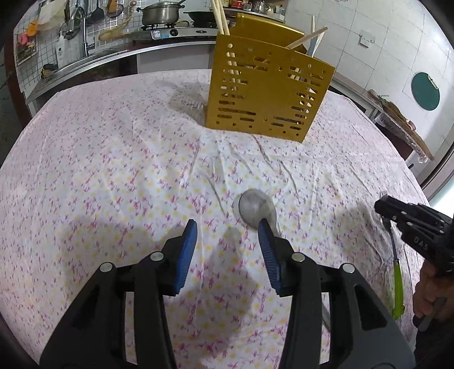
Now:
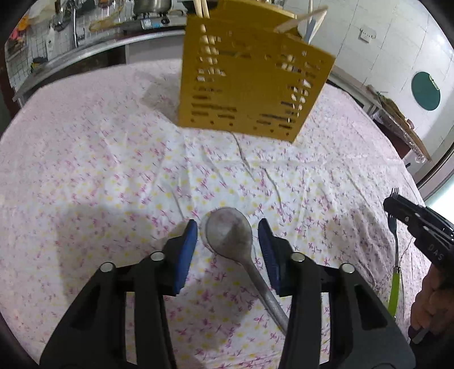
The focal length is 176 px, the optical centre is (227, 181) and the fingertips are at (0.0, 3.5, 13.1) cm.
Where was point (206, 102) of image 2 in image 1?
[230, 107]
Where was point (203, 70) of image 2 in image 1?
[227, 80]
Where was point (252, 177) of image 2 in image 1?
[272, 168]
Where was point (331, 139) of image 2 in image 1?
[335, 139]
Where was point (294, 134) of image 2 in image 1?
[303, 134]
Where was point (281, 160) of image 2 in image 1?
[294, 155]
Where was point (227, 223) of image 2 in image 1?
[254, 203]
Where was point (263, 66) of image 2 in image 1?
[276, 76]
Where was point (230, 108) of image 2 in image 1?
[250, 112]
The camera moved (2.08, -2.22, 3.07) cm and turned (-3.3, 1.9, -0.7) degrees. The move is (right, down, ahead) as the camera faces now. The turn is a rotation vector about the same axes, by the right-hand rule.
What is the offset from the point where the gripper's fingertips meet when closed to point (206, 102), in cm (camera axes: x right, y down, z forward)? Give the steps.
Same point in image 1: (230, 107)
Lens distortion: too large to triangulate
Estimated depth ≈ 17.2 cm
Right of the camera ≈ -2.2 cm
Down from the camera ≈ -8.3 cm
Offset = (right, down, depth) − fingertips = (-2.2, -8.3, 17.2) − (0.0, 3.5, 13.1) = (-2.2, -11.8, 4.1) cm
Between the fingers? no
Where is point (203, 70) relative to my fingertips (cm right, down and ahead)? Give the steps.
Same point in image 1: (227, 80)
Lens distortion: too large to triangulate
Estimated depth ≈ 14.1 cm
Right of the camera ≈ -2.3 cm
Down from the camera ≈ -10.4 cm
Offset = (right, down, depth) − fingertips = (-2.3, -10.4, 14.1) − (0.0, 3.5, 13.1) = (-2.3, -13.9, 1.0) cm
Between the fingers? no
